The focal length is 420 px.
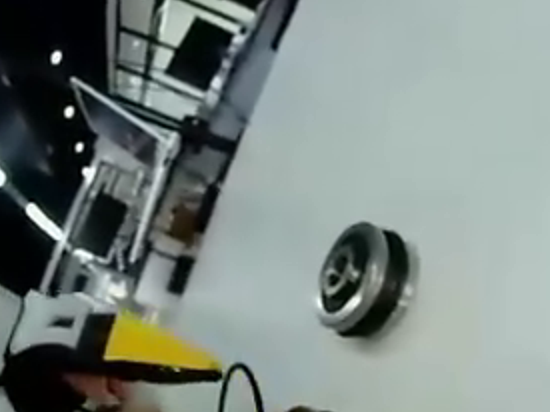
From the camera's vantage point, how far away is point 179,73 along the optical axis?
272.3 cm

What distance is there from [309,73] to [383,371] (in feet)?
1.230

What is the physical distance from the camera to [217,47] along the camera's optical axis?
9.072 ft

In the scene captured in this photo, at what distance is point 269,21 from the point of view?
214.2 centimetres

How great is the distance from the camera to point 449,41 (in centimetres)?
18.5

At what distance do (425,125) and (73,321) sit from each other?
0.593ft

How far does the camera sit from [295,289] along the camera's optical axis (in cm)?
24.1

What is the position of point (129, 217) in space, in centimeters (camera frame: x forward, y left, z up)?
(376.0, 135.3, -9.6)

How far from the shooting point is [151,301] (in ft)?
12.340

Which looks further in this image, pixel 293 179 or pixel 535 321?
pixel 293 179

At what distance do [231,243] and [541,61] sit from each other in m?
0.384

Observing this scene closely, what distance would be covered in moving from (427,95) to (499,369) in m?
0.135

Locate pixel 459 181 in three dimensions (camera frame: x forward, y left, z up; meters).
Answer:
(0.141, -0.066, 0.009)

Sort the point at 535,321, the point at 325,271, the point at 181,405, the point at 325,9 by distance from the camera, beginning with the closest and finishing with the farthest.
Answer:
the point at 535,321
the point at 325,271
the point at 181,405
the point at 325,9

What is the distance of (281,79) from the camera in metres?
0.629

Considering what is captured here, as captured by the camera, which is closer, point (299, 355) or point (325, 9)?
point (299, 355)

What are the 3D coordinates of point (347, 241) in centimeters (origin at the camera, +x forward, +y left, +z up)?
(15.8, -2.7, -1.3)

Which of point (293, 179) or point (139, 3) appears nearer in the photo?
point (293, 179)

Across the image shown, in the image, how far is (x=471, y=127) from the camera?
0.477 ft

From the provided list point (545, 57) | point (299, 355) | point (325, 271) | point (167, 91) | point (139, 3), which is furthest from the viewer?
point (167, 91)

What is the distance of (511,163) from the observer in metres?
0.119

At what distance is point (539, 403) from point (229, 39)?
10.003 feet

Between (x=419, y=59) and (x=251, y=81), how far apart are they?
2.261 metres
